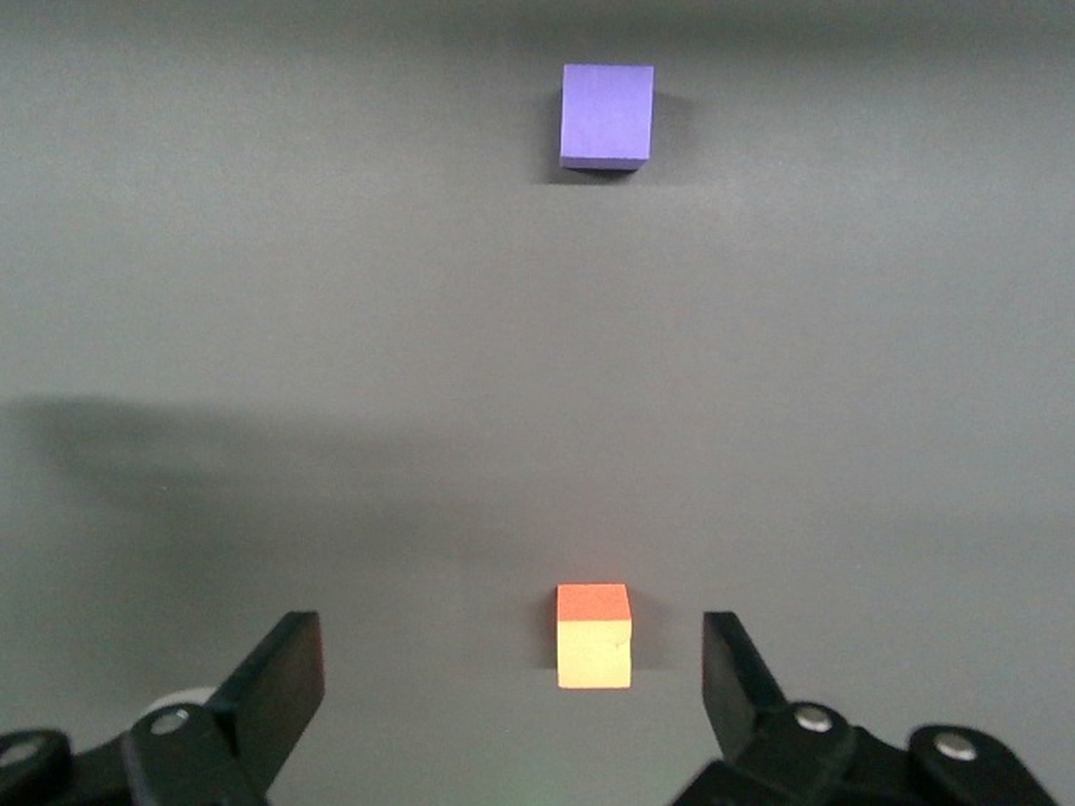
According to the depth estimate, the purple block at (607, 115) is 18 inches from the camera.
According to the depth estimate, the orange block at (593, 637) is 21 inches from the camera.
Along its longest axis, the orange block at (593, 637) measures 3 inches.
